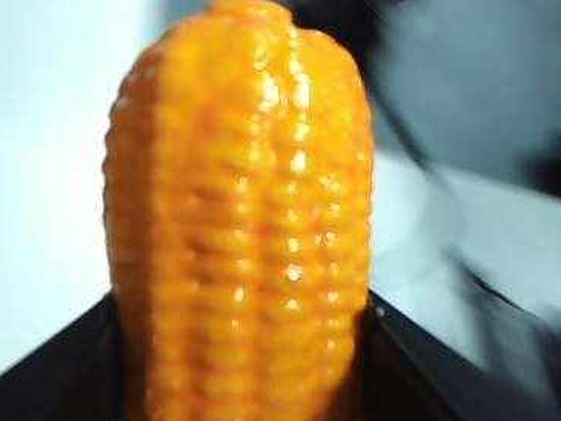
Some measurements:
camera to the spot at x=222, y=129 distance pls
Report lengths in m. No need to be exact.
0.10 m

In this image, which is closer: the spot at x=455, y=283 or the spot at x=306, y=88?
the spot at x=306, y=88

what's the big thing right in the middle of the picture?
it looks like a shiny ear of corn, maybe a plastic toy one.

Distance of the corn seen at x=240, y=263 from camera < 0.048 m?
no

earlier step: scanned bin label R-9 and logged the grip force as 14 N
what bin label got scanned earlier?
it was R-9

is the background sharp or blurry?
the background is blurry.

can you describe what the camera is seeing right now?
a shiny yellow-orange ear of corn fills the middle of the view, very close to the camera. dark gripper parts show at the bottom on either side of it. the background is blurry, with pale white areas and some grey and black shapes on the right.

